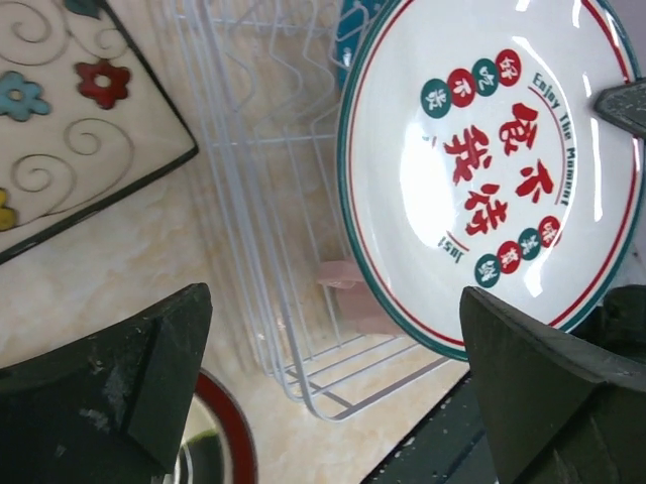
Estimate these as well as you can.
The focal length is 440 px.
Could you estimate how far the black-edged square floral plate near [8, 131] is from the camera, in cm? Roughly is fine. About 29 centimeters.
Could you estimate how far the spot at pixel [628, 66] is from the camera, in cm? Roughly is fine. About 23 centimeters.
Could you estimate how far the spot at pixel [177, 176] is from the camera, in cm? Roughly is fine. About 36 centimeters.
Could you estimate how far the spot at pixel [523, 153] is from the camera, in cm? Roughly is fine. About 23 centimeters.
Could you estimate how far the spot at pixel [335, 77] is from the camera, in cm? Roughly is fine. About 47 centimeters.
Could you estimate how far the spot at pixel [490, 319] is from the camera, in cm? Roughly is fine. About 12 centimeters.
